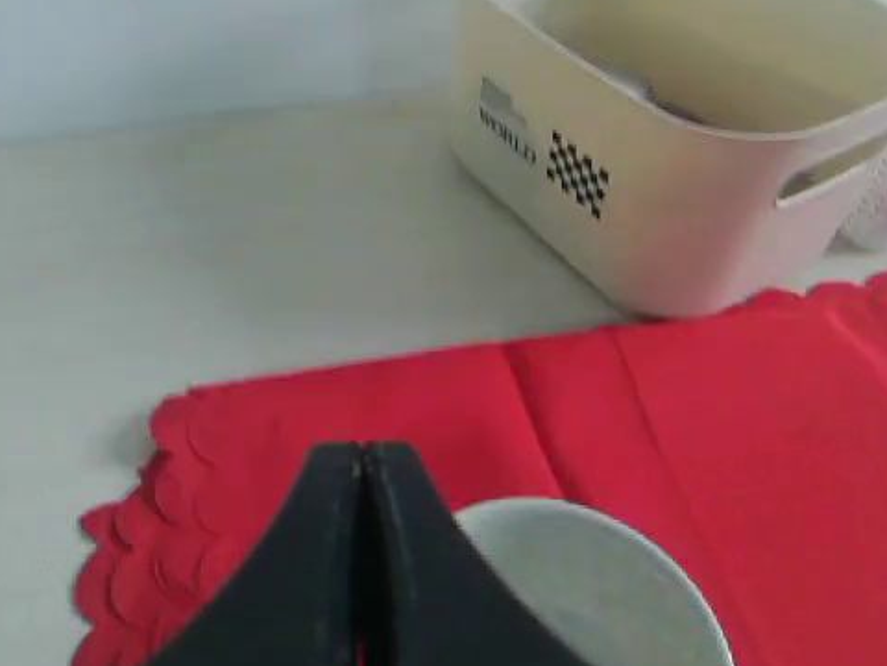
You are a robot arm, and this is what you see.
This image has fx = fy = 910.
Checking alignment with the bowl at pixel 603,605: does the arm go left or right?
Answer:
right
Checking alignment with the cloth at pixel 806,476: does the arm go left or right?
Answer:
right
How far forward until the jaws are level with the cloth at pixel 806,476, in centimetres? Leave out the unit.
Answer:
27.6
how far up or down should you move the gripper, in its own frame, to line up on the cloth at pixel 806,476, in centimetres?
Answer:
down by 17.7
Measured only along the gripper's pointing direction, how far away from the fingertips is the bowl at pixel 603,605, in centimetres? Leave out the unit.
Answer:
21.2
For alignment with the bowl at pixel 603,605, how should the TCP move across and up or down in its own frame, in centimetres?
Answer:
right by 10.2 / down by 19.9
